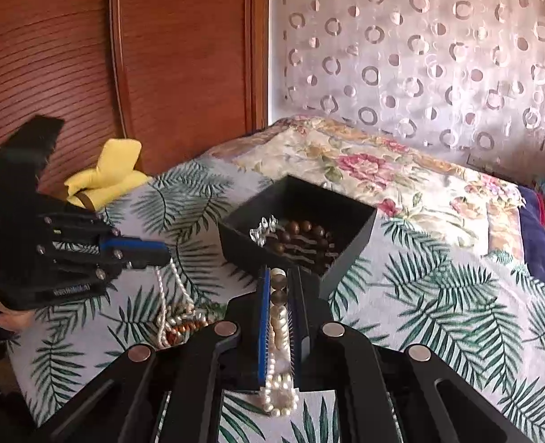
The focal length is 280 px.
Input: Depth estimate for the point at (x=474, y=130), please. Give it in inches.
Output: 59.0
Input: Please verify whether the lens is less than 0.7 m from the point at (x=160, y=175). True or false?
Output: true
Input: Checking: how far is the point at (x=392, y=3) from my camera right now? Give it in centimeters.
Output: 133.3
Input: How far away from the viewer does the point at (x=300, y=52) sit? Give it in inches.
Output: 75.9
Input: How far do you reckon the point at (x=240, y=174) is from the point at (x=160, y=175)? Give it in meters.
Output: 0.151
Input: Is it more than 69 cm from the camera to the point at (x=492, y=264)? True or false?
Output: false
